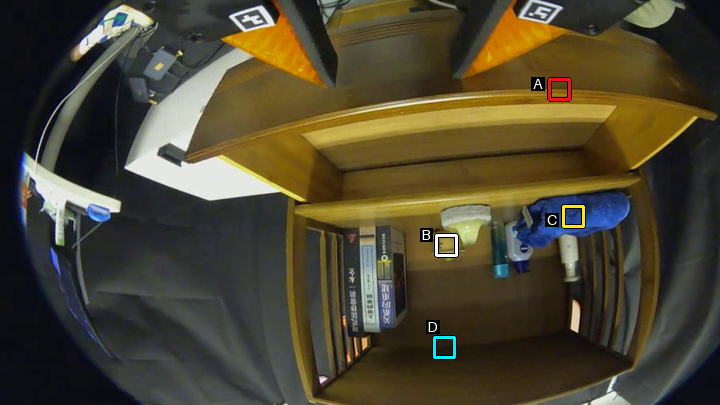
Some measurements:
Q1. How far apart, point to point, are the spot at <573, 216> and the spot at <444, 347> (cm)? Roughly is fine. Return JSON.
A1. {"estimate_cm": 53}

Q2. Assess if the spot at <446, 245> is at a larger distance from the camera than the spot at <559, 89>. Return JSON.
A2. {"estimate": true}

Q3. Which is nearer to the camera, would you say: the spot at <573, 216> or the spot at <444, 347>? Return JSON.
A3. {"estimate": "spot at <573, 216>"}

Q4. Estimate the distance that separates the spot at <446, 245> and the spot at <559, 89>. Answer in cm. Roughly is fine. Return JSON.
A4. {"estimate_cm": 51}

